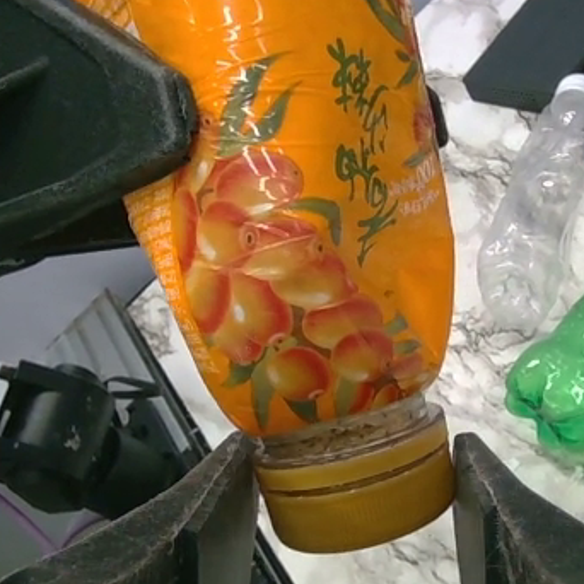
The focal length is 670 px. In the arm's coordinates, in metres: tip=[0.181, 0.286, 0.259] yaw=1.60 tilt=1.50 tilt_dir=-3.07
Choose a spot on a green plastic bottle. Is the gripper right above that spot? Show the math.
Green plastic bottle: pixel (572, 383)
Where the gripper would land: (363, 449)
Gap right in the picture ≈ 0.018 m
Gap up in the picture ≈ 0.116 m
Picture right, in the arm's axes = (cos(yaw), sin(yaw)) = (cos(1.60), sin(1.60)) = (-0.029, 1.000)
Picture up, in the arm's axes = (-sin(yaw), cos(yaw)) = (-1.000, -0.029)
Move = gap right × picture right + gap up × picture up = 0.018 × (-0.029, 1.000) + 0.116 × (-1.000, -0.029) = (-0.117, 0.015) m
Target = tip + move = (0.181, 0.286) + (-0.117, 0.015) = (0.064, 0.301) m
Distance to move = √((-0.117)² + 0.015²) = 0.118 m
Lined up (within 0.02 m)? 0.118 ≥ 0.02, so no
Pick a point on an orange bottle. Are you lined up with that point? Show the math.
Orange bottle: pixel (299, 241)
Where the gripper would land: (363, 449)
Gap right in the picture ≈ 0.020 m (as if seen from straight overhead; perspective puts the point's pixel left of the landing spot)
Gap up in the picture ≈ 0.006 m
Picture right, in the arm's axes = (cos(yaw), sin(yaw)) = (cos(1.60), sin(1.60)) = (-0.029, 1.000)
Picture up, in the arm's axes = (-sin(yaw), cos(yaw)) = (-1.000, -0.029)
Move = gap right × picture right + gap up × picture up = 0.020 × (-0.029, 1.000) + 0.006 × (-1.000, -0.029) = (-0.007, 0.020) m
Target = tip + move = (0.181, 0.286) + (-0.007, 0.020) = (0.174, 0.306) m
Distance to move = √((-0.007)² + 0.020²) = 0.021 m
Lined up (within 0.02 m)? 0.021 ≥ 0.02, so no
